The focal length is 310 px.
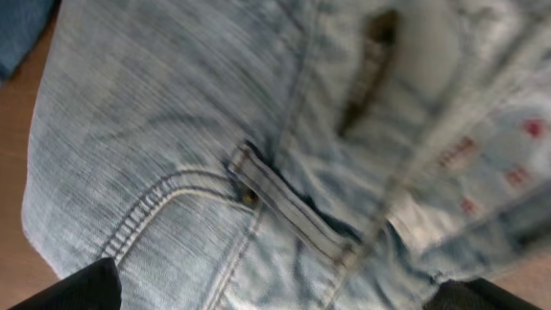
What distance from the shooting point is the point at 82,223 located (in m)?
0.141

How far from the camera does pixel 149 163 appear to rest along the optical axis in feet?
0.425

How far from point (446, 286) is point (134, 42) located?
0.128m

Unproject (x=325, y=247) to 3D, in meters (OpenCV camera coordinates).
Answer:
(0.015, 0.028, 0.093)

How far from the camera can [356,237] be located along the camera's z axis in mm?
88

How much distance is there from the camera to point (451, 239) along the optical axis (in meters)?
0.076

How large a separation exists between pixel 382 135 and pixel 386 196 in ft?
0.059

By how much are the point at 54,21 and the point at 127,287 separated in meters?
0.154

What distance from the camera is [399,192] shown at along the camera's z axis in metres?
0.077

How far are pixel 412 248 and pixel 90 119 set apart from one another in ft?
0.432

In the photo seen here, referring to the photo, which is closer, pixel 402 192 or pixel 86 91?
pixel 402 192

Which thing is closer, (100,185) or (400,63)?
(400,63)

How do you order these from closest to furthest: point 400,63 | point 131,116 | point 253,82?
point 400,63
point 253,82
point 131,116

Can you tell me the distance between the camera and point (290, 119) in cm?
9.6

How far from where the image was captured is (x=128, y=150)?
5.17 inches

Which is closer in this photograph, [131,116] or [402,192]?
[402,192]

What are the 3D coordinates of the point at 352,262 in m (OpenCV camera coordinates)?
(0.023, 0.032, 0.092)

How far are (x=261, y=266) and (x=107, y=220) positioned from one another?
7.6cm

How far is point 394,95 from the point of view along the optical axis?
0.063 meters

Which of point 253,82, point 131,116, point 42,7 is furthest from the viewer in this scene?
point 42,7

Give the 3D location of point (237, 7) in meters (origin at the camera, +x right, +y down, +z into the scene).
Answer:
(-0.012, -0.046, 0.097)

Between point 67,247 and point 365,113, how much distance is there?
0.492 ft

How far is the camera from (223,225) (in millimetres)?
122
